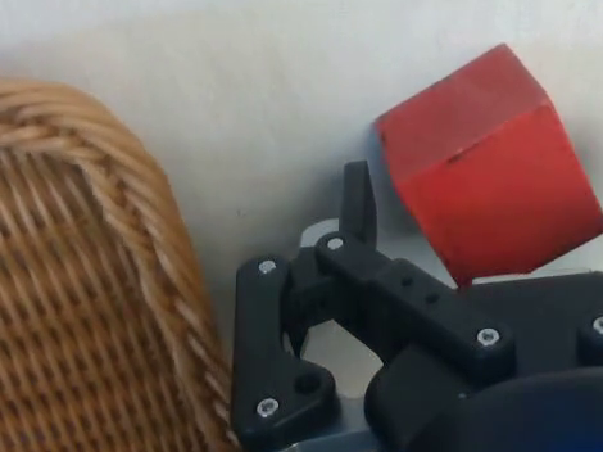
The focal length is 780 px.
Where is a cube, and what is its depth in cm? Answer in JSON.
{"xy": [494, 167], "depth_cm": 21.5}
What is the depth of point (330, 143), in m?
0.253
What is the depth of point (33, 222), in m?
0.238
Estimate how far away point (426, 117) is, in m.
0.235
